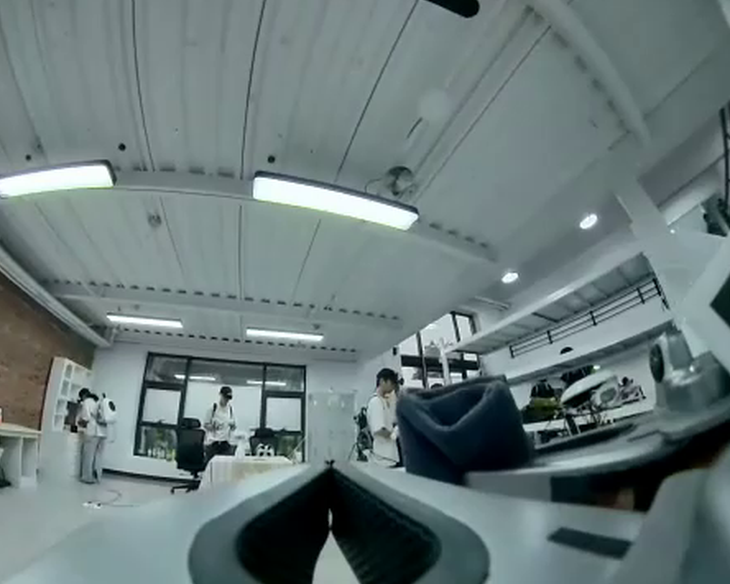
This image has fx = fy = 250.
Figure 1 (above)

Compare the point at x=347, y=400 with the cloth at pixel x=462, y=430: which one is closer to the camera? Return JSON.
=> {"value": "cloth at pixel x=462, y=430"}
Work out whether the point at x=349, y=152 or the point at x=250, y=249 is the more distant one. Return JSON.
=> {"value": "point at x=250, y=249"}
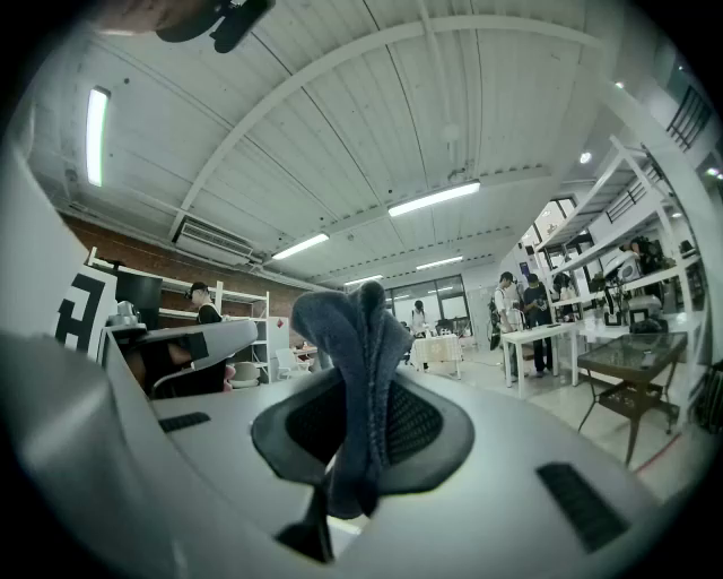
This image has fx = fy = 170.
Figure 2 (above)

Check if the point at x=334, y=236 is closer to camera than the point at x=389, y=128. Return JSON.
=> {"value": false}
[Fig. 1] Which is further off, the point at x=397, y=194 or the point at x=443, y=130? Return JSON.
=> {"value": "point at x=397, y=194"}
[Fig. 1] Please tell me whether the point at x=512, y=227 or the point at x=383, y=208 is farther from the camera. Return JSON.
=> {"value": "point at x=512, y=227"}
